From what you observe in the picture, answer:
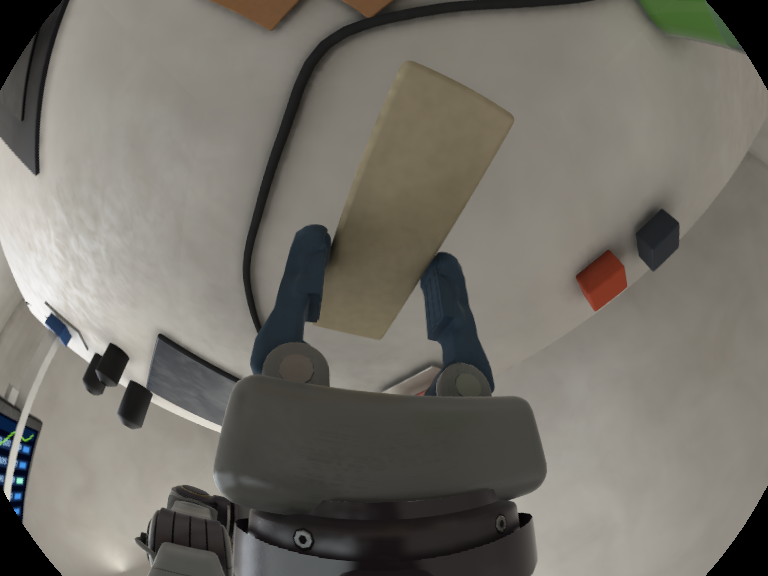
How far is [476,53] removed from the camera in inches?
5.51

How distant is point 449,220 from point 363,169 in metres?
0.041

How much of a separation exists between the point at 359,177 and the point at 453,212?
0.040m

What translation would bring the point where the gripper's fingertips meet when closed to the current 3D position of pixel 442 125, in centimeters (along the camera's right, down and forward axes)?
(2.3, -4.2, -4.6)

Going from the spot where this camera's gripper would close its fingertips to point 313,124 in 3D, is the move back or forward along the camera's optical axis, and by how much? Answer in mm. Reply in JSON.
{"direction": "forward", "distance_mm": 61}

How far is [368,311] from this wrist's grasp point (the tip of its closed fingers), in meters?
0.032

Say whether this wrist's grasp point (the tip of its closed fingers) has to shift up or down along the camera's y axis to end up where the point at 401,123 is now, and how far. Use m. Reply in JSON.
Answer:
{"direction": "up", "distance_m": 0.042}

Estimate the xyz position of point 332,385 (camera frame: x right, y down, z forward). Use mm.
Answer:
(-103, 195, 489)

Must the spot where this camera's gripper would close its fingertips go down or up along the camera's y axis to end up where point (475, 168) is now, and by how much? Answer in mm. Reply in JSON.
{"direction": "up", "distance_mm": 31}

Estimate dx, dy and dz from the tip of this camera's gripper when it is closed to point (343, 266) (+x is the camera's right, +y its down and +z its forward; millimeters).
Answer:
(-16, 4, -4)

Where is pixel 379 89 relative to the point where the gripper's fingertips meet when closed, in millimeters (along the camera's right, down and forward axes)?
(-1, -145, 44)

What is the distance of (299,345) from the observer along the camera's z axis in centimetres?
6.8

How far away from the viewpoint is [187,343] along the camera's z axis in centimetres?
39.8

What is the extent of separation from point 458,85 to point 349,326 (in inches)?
5.10

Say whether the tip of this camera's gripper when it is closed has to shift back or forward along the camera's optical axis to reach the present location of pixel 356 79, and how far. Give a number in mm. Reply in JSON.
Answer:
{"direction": "forward", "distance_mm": 37}

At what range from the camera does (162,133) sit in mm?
160

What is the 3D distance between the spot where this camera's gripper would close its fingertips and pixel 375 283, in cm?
1.2

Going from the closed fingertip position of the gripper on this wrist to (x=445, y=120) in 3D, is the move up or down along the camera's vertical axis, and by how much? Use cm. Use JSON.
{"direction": "up", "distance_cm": 4.4}

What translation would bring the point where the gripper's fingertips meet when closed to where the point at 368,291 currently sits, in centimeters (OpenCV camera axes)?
(-0.5, 1.6, 0.7)

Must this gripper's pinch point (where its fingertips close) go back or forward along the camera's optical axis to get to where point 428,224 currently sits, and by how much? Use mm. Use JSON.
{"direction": "back", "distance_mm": 18}
